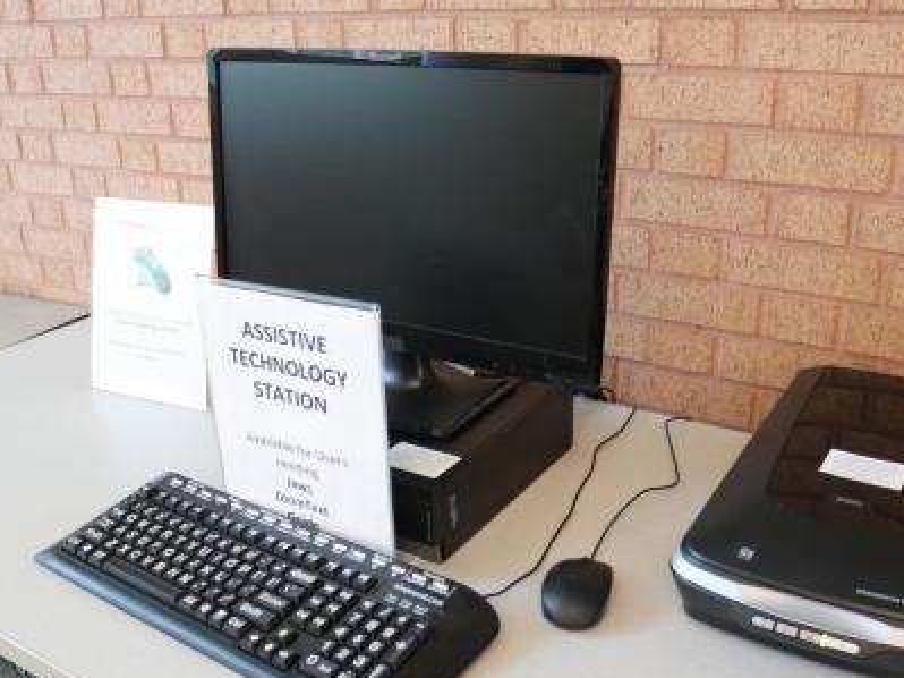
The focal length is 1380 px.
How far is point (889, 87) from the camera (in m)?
1.593
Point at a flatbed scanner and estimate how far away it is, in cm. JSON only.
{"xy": [862, 527], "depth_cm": 133.7}
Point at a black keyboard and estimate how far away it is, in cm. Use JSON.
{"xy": [282, 602], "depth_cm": 137.7}
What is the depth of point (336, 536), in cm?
147.5
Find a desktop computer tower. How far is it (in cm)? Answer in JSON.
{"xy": [481, 470], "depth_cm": 153.4}
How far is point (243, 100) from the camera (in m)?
1.650
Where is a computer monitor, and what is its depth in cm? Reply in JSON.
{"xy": [427, 209], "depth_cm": 155.3}
